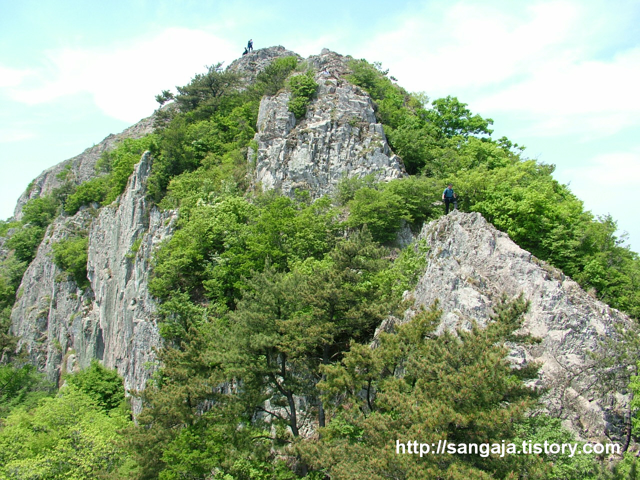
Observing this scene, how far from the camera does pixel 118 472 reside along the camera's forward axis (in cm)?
1747

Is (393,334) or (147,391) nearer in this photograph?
(393,334)

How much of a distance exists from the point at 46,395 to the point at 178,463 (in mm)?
21362

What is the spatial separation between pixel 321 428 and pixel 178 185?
2068cm

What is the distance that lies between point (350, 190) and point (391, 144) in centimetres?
612

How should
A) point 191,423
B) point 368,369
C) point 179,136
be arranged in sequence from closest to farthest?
point 368,369
point 191,423
point 179,136

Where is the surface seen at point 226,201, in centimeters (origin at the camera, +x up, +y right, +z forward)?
(221, -532, 2578)

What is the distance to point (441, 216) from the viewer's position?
1997 centimetres

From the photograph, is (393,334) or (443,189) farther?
(443,189)

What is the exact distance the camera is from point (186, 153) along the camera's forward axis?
32469mm

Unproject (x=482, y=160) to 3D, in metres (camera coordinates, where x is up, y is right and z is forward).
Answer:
(4.89, 9.96, 27.73)

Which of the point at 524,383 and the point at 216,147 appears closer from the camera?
the point at 524,383

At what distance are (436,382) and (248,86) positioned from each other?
3782cm

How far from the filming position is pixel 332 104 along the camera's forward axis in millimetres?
30359

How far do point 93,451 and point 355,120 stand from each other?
75.4 feet

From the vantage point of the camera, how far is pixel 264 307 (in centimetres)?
1603

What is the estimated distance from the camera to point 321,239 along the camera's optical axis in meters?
22.9

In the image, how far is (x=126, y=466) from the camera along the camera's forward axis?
17.8 m

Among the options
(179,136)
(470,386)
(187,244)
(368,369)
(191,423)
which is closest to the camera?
(470,386)

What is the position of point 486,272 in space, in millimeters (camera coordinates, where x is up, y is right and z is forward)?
(-1239, 6288, 17094)

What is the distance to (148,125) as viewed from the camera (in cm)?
5544

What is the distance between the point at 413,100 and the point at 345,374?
2708 cm

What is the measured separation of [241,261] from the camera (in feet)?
73.9
